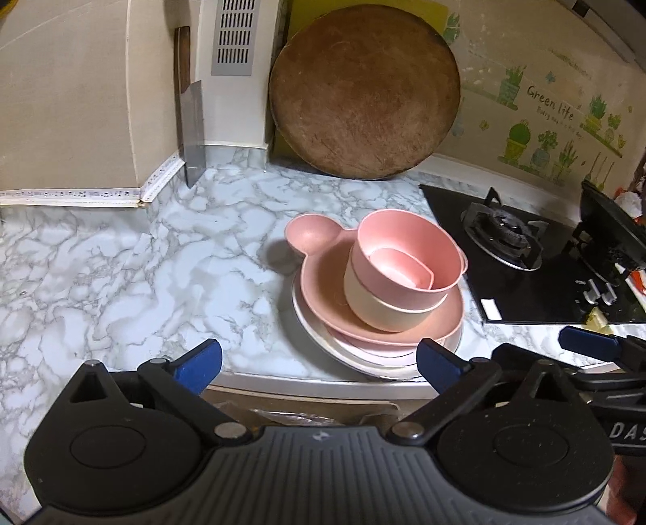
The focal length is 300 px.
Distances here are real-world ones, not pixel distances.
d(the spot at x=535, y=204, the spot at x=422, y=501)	40.7in
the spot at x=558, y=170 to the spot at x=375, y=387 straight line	36.4in
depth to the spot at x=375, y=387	11.4in
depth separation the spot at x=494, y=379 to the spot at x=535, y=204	27.4in
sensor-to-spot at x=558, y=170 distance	27.4in
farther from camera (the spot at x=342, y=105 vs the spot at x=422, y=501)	The spot at x=342, y=105
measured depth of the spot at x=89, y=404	2.2in
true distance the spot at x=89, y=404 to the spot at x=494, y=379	4.7in
